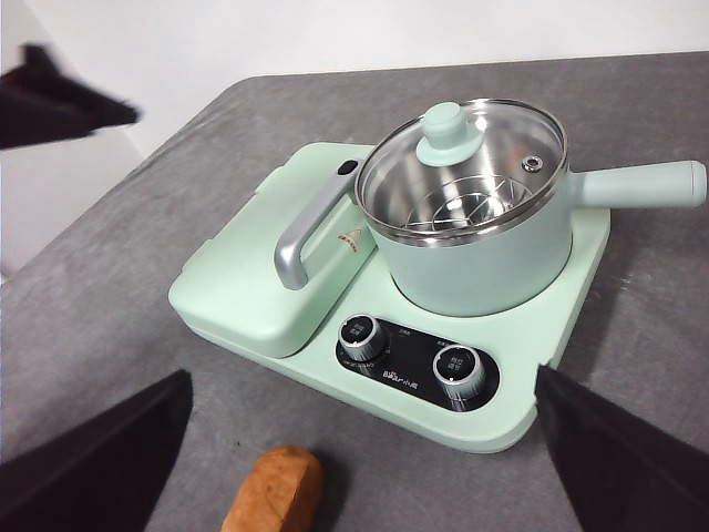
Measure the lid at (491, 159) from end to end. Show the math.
True size ≈ 15.3 cm
Endpoints: (360, 204), (565, 135)
Size in the image = √((565 - 360)² + (204 - 135)²) = 216 px
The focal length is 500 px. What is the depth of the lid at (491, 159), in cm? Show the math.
Depth = focal length · true size / size in the image = 500 · 15.3 / 216 = 35.4 cm
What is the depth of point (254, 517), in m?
0.340
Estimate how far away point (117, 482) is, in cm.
9.2
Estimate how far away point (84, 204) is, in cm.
147.3
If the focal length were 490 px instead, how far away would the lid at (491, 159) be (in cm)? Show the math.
Depth = focal length · true size / size in the image = 490 · 15.3 / 216 = 34.7 cm
